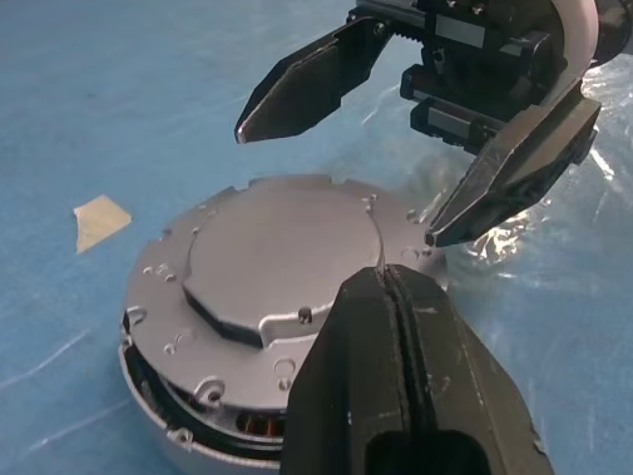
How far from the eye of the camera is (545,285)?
0.23 m

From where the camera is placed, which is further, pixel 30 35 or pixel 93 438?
pixel 30 35

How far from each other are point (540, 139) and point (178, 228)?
12.4 cm

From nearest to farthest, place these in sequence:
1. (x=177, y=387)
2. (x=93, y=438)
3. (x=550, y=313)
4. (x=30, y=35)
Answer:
(x=177, y=387) → (x=93, y=438) → (x=550, y=313) → (x=30, y=35)

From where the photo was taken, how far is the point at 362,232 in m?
0.15

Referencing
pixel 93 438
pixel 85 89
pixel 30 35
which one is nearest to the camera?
pixel 93 438

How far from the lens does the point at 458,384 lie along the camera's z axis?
0.212 feet

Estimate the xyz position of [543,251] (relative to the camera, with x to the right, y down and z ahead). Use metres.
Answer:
(0.114, 0.007, 0.243)

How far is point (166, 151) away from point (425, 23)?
15.6 cm

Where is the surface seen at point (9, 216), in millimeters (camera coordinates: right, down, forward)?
(-135, -9, 218)

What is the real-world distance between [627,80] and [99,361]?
0.48 meters

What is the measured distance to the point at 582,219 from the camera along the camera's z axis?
268 millimetres

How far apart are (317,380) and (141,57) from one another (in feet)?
1.12

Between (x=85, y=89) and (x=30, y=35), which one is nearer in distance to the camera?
(x=85, y=89)

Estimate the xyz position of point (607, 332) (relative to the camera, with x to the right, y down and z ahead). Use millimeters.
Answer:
(126, 41, 207)

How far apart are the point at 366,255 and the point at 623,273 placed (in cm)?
16.9

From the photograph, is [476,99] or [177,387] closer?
[177,387]

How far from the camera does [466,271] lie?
0.22 meters

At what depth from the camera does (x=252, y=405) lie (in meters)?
0.12

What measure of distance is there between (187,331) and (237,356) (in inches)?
0.59

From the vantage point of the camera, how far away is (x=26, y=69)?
1.046 feet

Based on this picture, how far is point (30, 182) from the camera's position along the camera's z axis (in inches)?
9.31

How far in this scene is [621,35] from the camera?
0.19 m
